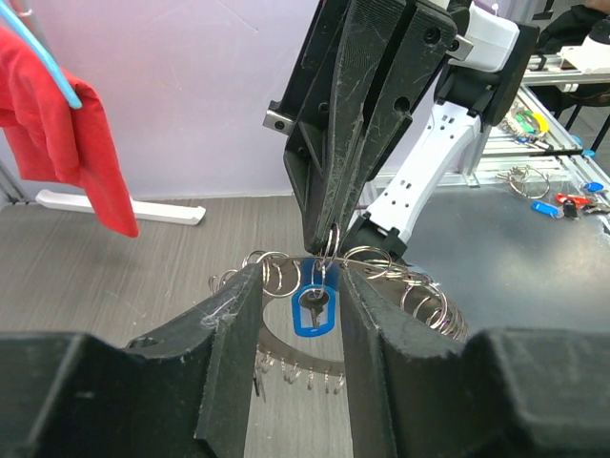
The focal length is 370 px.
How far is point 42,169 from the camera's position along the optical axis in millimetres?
604

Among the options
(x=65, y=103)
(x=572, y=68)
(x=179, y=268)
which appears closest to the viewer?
(x=65, y=103)

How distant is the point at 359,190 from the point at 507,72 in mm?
396

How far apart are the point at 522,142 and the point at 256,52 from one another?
2.170 feet

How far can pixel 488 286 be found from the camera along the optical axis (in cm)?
61.3

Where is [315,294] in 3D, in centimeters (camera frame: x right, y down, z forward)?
(0.5, 2.9, 17.3)

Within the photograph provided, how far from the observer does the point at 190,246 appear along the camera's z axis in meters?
0.699

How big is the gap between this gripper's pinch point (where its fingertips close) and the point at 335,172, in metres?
0.051

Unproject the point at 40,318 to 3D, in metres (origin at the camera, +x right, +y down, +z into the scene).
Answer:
(-0.430, 0.142, 0.600)

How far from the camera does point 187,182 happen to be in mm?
836

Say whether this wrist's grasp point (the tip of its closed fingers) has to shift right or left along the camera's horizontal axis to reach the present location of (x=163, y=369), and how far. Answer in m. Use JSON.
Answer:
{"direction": "left", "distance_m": 0.017}

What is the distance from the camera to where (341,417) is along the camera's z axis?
484 millimetres

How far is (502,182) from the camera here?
791mm

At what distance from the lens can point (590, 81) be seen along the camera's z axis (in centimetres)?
108.4

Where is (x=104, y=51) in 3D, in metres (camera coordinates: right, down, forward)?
(-0.341, -0.305, 0.628)

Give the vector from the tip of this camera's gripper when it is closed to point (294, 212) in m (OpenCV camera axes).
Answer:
(-0.018, -0.054, 0.607)

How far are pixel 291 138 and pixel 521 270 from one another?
1.891 feet

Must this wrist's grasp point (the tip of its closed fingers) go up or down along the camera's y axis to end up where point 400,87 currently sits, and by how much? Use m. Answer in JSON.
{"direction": "up", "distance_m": 0.084}

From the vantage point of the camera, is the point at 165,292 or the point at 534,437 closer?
the point at 534,437

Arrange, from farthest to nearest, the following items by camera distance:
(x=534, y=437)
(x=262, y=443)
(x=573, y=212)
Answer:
(x=573, y=212) > (x=262, y=443) > (x=534, y=437)

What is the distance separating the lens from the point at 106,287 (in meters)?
0.638

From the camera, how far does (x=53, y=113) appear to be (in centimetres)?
40.1

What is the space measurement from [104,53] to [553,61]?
49.06 inches

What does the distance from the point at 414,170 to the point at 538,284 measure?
1.024 feet

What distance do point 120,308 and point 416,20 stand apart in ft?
1.998

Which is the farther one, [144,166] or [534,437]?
[144,166]

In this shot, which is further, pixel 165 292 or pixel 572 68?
pixel 572 68
